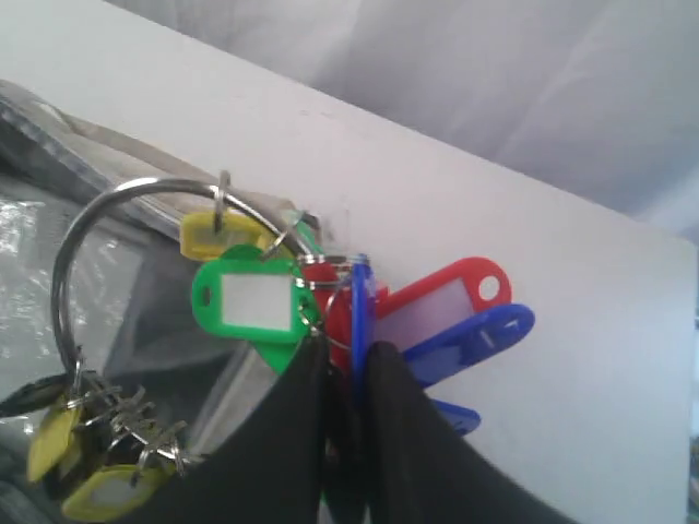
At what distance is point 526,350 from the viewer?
558 mm

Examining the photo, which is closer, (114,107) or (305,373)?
(305,373)

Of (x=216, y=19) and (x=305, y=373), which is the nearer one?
(x=305, y=373)

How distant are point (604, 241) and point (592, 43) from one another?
224 mm

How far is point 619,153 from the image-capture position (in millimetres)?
673

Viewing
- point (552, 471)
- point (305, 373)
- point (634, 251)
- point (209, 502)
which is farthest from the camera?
point (634, 251)

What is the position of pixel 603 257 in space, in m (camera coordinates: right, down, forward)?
(0.294, 0.019, 0.624)

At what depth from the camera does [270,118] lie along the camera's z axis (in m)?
0.625

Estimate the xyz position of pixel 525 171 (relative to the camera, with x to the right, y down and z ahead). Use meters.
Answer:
(0.249, -0.096, 0.755)

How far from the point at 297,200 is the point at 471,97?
0.863 ft

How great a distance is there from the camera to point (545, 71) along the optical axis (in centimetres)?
60.3

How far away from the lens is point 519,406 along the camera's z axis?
0.531 metres

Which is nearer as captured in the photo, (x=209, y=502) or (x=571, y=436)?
(x=209, y=502)

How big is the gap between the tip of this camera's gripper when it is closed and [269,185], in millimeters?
483

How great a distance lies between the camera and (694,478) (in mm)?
532

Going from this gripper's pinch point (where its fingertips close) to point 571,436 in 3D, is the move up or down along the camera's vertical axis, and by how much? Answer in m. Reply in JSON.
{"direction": "down", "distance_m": 0.159}

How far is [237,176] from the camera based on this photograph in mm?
583

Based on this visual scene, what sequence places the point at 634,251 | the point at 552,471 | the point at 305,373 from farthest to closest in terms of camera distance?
the point at 634,251 > the point at 552,471 > the point at 305,373

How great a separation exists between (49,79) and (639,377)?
0.706 m

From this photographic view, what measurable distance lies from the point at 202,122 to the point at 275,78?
0.360ft

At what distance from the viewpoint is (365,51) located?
2.186 ft

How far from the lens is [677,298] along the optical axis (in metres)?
0.618

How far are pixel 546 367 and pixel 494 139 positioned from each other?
1.027ft

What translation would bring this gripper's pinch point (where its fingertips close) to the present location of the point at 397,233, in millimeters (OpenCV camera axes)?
(54, -40, 469)

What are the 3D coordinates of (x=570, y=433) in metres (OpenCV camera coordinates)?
(0.217, 0.189, 0.529)

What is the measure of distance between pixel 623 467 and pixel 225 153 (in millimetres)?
514

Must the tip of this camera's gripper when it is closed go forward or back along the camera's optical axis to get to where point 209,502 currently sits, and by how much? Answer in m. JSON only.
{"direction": "back", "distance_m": 0.059}
